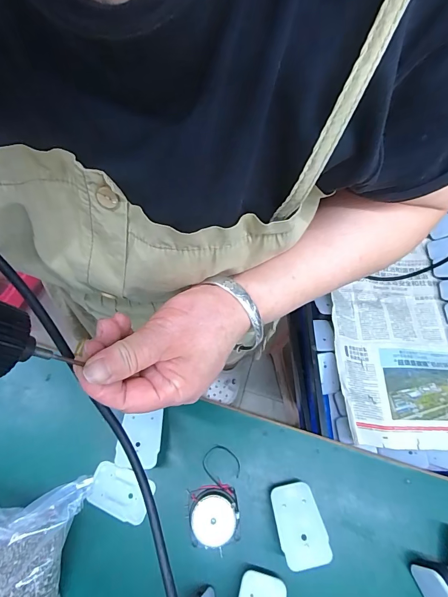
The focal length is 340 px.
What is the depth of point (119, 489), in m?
0.37
